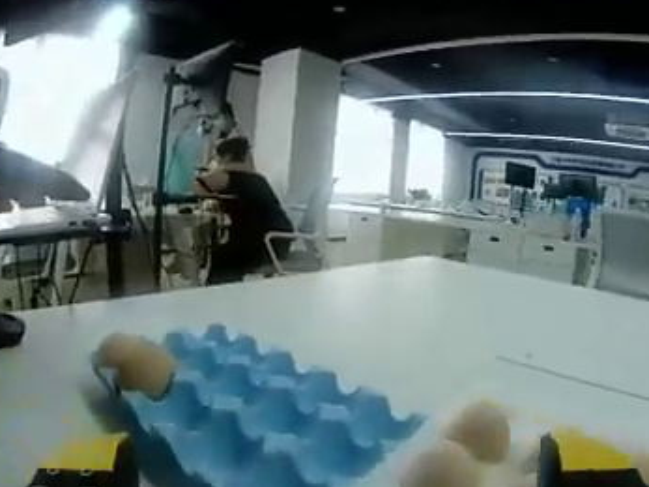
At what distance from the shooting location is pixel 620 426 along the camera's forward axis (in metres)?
0.24

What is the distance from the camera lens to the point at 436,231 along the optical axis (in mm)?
3424

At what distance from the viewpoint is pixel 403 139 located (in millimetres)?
5819

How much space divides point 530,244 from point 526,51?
249.5 centimetres

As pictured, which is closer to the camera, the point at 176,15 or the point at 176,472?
the point at 176,472

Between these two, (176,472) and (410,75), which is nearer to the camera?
(176,472)

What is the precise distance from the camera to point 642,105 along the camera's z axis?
394.3cm

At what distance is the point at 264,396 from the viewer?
0.840ft

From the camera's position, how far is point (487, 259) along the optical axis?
101.63 inches

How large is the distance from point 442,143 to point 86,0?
20.095 ft

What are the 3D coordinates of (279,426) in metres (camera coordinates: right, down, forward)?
(-0.030, 0.118, 0.235)

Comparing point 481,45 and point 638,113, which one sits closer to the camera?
point 481,45

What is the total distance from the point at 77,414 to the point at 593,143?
24.084 feet

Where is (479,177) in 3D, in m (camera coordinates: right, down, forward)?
(2.582, -1.125, 6.163)

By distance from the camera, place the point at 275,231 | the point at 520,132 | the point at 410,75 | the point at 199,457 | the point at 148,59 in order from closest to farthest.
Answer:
the point at 199,457 < the point at 275,231 < the point at 148,59 < the point at 410,75 < the point at 520,132

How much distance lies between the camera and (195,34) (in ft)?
12.90

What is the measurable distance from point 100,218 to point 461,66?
4751mm

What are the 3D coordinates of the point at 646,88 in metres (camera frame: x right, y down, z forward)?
(3.850, -1.921, 3.296)

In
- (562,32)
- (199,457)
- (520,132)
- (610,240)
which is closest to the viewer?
(199,457)

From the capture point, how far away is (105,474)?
0.08 metres

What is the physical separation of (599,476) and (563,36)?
13.633 ft

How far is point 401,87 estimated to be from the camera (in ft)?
17.53

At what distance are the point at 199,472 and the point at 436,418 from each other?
153 mm
